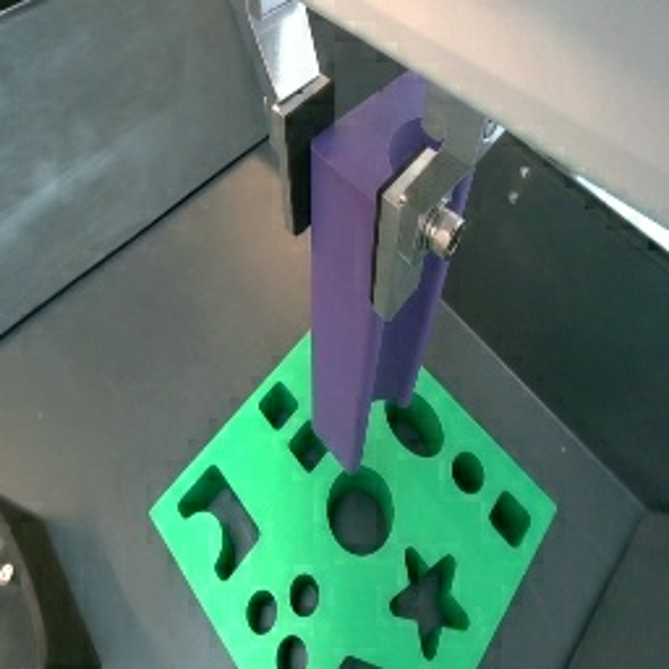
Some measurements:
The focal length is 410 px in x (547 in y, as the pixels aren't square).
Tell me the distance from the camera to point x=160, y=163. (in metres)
About 0.499 m

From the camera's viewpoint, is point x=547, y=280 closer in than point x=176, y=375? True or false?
True

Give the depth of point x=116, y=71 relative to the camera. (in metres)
About 0.465 m

